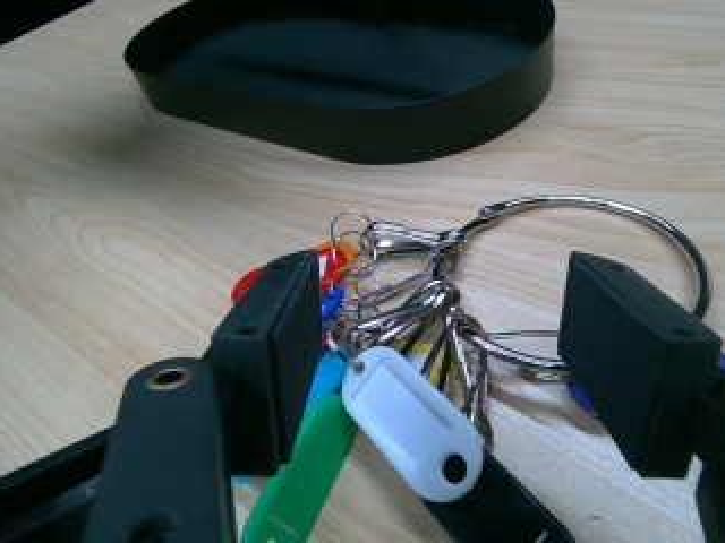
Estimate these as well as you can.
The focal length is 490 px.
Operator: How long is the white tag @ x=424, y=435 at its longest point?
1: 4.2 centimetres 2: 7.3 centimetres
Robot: 1
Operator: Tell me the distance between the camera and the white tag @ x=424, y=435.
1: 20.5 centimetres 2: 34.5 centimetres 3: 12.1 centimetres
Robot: 3
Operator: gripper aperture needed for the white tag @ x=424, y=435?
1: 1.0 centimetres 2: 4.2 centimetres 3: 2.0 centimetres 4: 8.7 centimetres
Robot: 3
